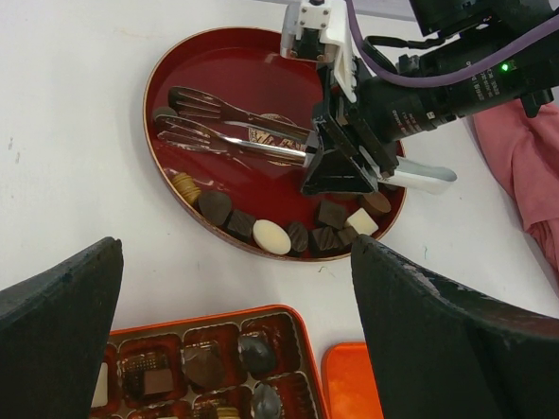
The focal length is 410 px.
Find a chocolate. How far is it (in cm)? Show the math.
Location: (213, 201)
Edges: (198, 198), (229, 214)
Size in the image = sqrt((229 - 198)**2 + (214 - 198)**2) = 35 px
True size ~ 3.2 cm
Depth = focal length * true size / size in the image = 410 * 3.2 / 35 = 37.5 cm
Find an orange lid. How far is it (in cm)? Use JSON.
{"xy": [350, 385], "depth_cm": 35.0}
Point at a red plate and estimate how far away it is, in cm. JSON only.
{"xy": [224, 61], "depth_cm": 48.0}
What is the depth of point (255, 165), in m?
0.428
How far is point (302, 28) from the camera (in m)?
0.279
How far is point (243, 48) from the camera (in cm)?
49.3
